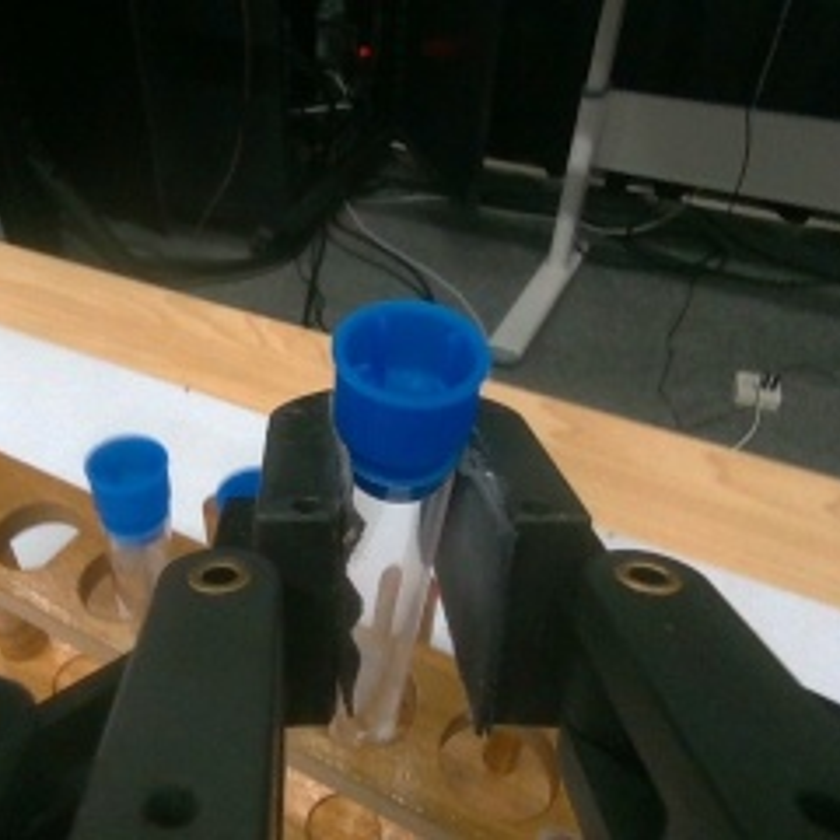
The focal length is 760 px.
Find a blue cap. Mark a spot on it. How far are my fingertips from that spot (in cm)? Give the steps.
Where the fingertips would meet: at (374, 462), depth ≈ 11.2 cm
Blue cap: at (411, 344), depth ≈ 7.7 cm
Forward = object depth - fingertip depth = 7.7 - 11.2 = -3.5 cm
Right of the fingertips ≈ 0.1 cm
Down from the fingertips ≈ -1.4 cm
Total distance = √(forward² + right² + down²) = √((-3.5)² + 0.1² + (-1.4)²) = 3.8 cm
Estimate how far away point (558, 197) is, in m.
1.96
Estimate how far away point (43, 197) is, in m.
1.53
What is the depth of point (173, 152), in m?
1.50
